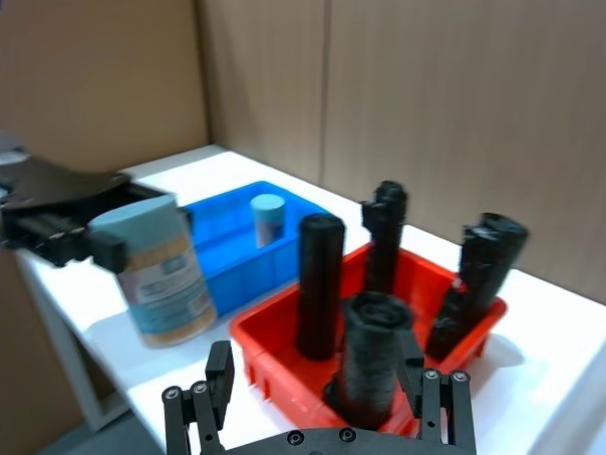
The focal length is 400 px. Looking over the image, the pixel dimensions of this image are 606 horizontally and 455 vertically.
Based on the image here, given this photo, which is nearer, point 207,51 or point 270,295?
point 270,295

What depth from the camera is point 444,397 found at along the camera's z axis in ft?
0.452

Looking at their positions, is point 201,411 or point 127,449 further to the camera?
point 127,449

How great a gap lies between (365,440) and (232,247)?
0.522 m

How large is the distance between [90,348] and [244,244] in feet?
0.838

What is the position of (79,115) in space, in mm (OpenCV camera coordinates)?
(-436, -220, 765)

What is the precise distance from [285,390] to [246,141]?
2.294ft

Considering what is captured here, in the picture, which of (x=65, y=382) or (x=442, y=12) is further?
(x=65, y=382)

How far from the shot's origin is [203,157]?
944 mm

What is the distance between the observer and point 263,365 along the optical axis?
0.340 meters

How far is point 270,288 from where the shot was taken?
20.98 inches

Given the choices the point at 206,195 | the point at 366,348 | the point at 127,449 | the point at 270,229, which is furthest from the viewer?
the point at 127,449

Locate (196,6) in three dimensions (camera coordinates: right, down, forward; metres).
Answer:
(-0.235, -0.486, 0.859)

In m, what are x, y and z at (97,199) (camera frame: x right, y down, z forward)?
(-0.127, -0.017, 0.244)

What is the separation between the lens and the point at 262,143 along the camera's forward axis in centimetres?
88.6

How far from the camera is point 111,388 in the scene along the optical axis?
3.385 ft

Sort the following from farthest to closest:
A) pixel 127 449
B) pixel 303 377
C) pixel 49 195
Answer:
pixel 127 449 > pixel 303 377 > pixel 49 195

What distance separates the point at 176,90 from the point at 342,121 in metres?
0.423

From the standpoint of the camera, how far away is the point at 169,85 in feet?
2.884

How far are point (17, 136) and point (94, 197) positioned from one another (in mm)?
619

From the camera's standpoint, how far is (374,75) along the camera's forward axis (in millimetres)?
634

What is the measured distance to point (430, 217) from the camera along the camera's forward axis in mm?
657

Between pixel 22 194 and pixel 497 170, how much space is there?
55.0 cm
